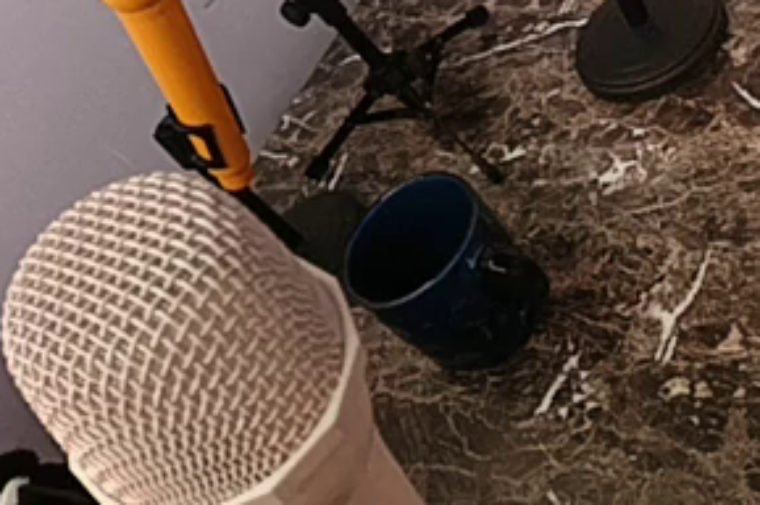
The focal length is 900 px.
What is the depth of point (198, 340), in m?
0.121
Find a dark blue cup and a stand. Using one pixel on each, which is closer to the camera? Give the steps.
Dark blue cup: pixel (429, 290), depth ≈ 45.6 cm
Stand: pixel (401, 74), depth ≈ 65.8 cm
Compare the depths: 45.6 < 65.8
Closer: dark blue cup
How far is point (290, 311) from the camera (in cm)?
12.9
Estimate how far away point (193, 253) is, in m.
0.122
